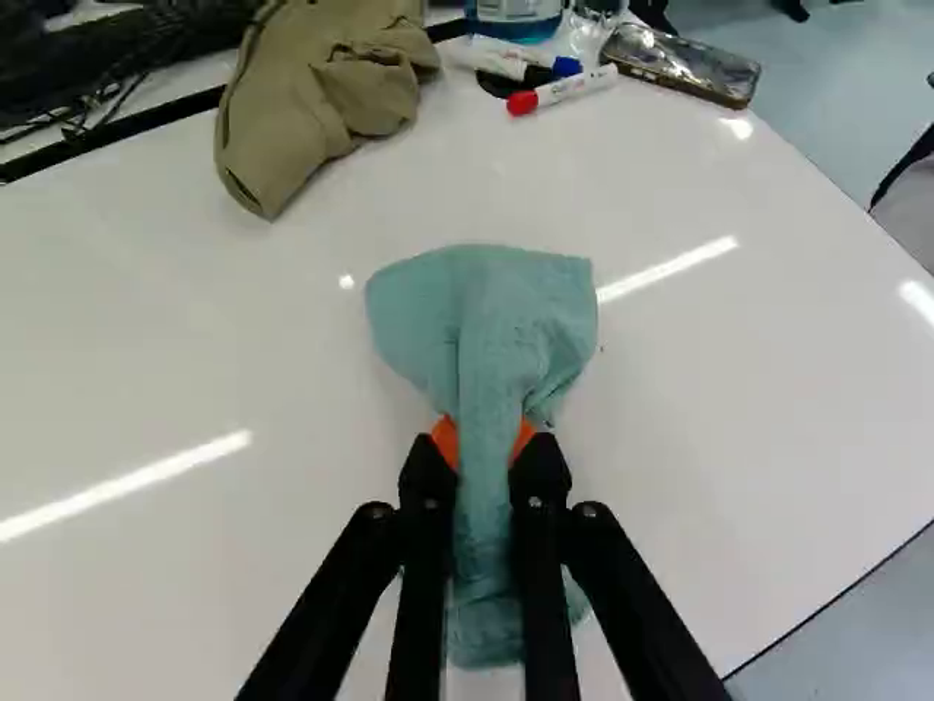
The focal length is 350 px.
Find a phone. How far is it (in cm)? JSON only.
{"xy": [705, 72], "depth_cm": 35.4}
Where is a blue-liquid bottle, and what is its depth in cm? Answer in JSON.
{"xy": [514, 21], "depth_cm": 36.6}
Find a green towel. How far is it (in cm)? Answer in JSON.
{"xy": [488, 327], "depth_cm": 14.3}
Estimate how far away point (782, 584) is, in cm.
19.4
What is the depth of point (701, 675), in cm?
7.7
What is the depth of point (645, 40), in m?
0.37
